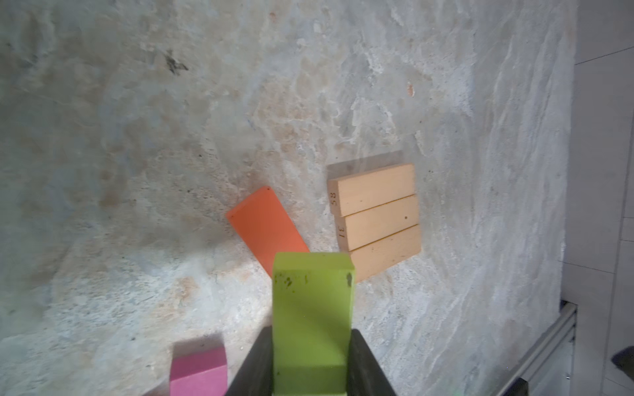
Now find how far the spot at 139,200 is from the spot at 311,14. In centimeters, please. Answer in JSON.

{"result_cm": 14.8}

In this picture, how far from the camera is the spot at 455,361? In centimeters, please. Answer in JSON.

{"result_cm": 27.4}

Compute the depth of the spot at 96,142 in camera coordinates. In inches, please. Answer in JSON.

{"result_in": 4.2}

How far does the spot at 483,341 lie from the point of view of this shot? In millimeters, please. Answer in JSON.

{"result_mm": 298}

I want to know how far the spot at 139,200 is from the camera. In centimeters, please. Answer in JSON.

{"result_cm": 11.6}

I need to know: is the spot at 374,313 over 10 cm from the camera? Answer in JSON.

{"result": true}

